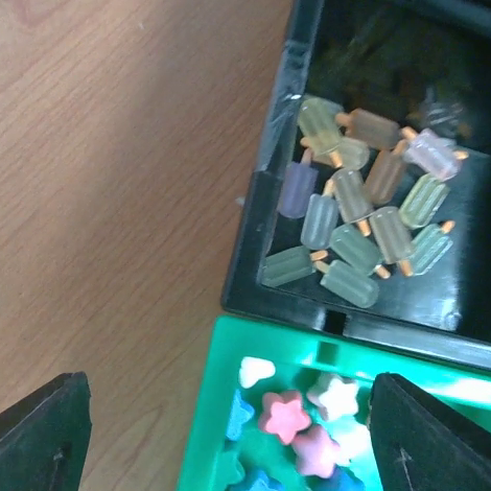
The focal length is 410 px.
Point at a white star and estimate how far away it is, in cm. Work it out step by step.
Position in the image: (333, 394)
Edge pixels: (307, 397), (355, 397)
Apparent size = 355 − 307 = 48 px
Actual size ≈ 2.3 cm
Depth = focal length × actual size ÷ apparent size = 410 × 2.3 ÷ 48 = 19.6 cm
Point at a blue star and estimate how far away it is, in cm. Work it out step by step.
Position in the image: (255, 486)
Edge pixels: (235, 484), (281, 484)
Apparent size = 281 − 235 = 46 px
Actual size ≈ 2.1 cm
Depth = focal length × actual size ÷ apparent size = 410 × 2.1 ÷ 46 = 18.7 cm
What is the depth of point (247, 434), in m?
0.19
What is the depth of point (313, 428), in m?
0.19
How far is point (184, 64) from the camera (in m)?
0.20
